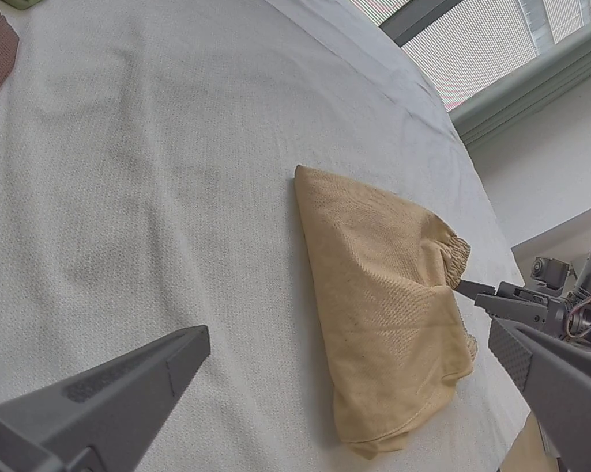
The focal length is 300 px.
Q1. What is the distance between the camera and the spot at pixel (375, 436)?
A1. 179 mm

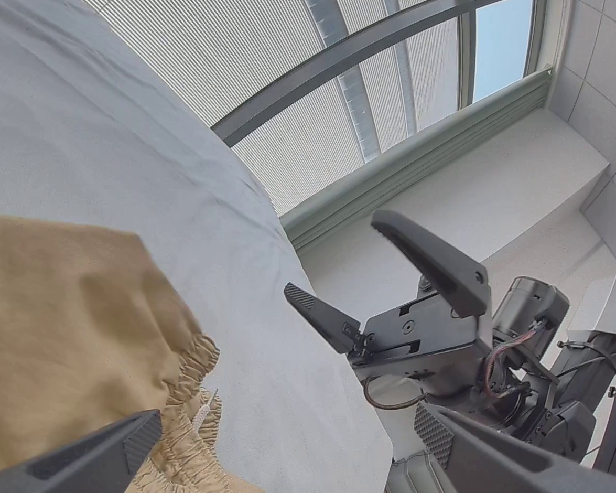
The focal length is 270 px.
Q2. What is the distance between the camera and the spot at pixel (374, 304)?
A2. 1888 mm

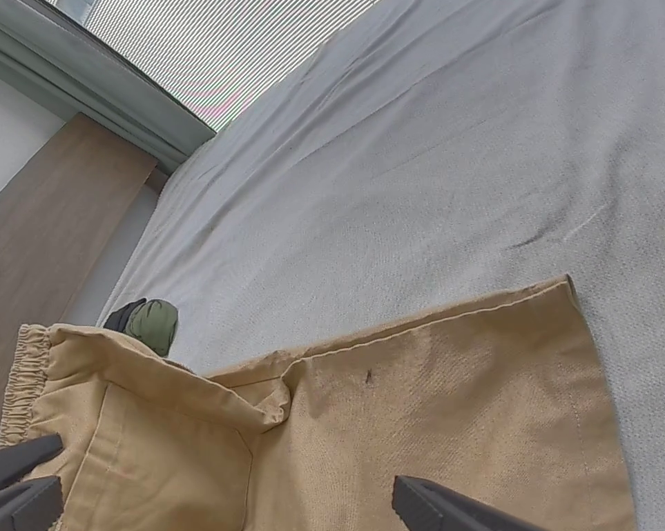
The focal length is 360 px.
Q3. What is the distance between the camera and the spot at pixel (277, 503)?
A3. 221 mm

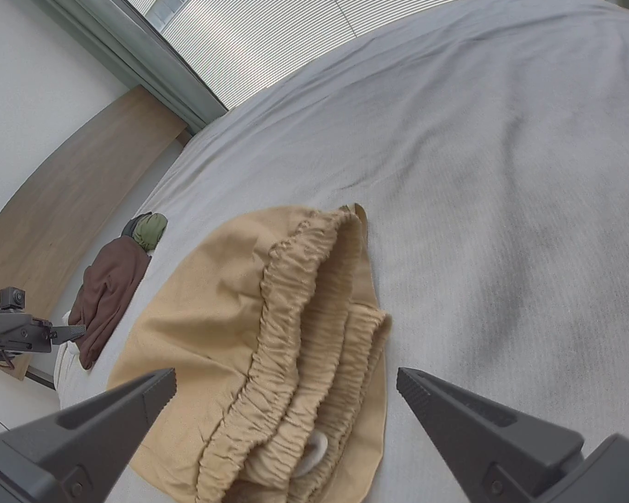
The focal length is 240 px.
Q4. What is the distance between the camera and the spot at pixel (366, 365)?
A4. 117 mm

